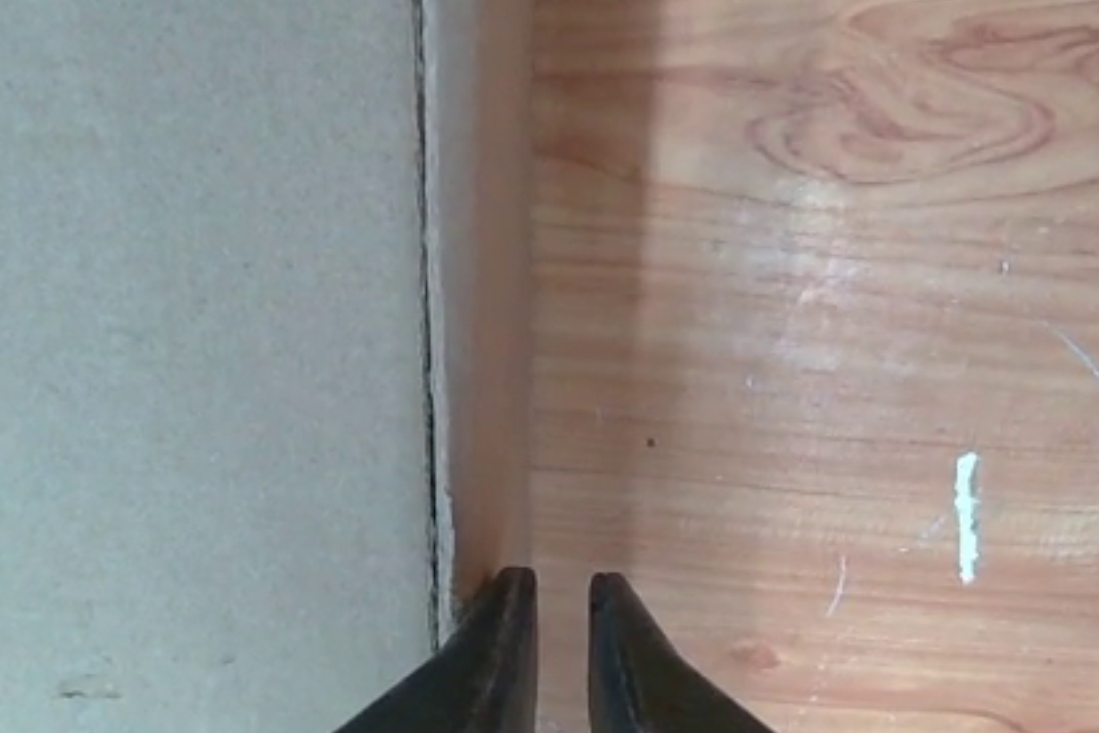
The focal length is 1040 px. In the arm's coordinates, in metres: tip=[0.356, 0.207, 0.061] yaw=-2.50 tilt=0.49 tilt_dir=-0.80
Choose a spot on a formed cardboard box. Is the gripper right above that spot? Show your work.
Formed cardboard box: at (129, 169)
Spot straight below the gripper: (551, 475)
Error right in the image: about -0.068 m
Error up in the image: about 0.054 m
Image right, in the arm's axes = (cos(yaw), sin(yaw)) = (cos(-2.50), sin(-2.50)) = (-0.801, -0.598)
Image up, in the arm's axes = (-sin(yaw), cos(yaw)) = (0.598, -0.801)
Move = error right * image right + error up * image up = -0.068 * (-0.801, -0.598) + 0.054 * (0.598, -0.801) = (0.087, -0.003) m
New position = tip + move = (0.356, 0.207) + (0.087, -0.003) = (0.443, 0.204) m
Length of the move = sqrt(0.087^2 + (-0.003)^2) = 0.087 m
Lined up (within 0.02 m)? 0.087 >= 0.02, so no
